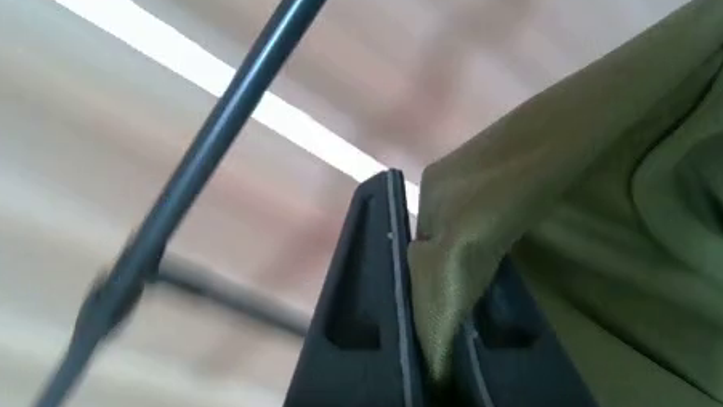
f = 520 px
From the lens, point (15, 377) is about 621 millimeters away.
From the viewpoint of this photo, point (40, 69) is 492 millimeters away.
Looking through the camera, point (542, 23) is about 632 millimeters away.
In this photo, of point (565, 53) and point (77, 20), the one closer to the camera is point (77, 20).
